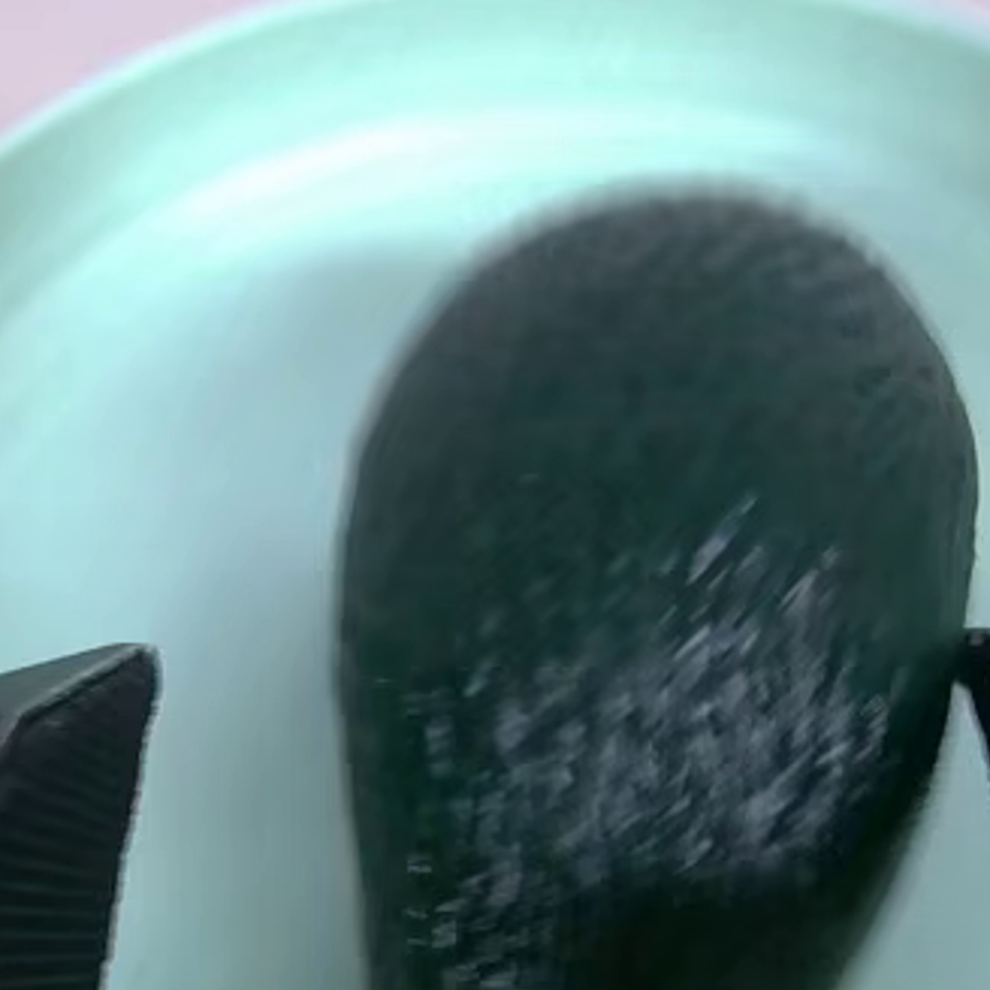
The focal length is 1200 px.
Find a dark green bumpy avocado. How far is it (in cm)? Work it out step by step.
Location: (653, 677)
Edge pixels: (342, 703), (942, 726)
Apparent span = sqrt((942 - 342)**2 + (726 - 703)**2) = 600 px
Physical span ~ 4.6 cm
Distance = focal length * physical span / apparent span = 1200 * 4.6 / 600 = 9.2 cm
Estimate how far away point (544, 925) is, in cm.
8.2
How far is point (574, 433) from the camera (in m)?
0.091
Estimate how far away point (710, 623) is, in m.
0.085
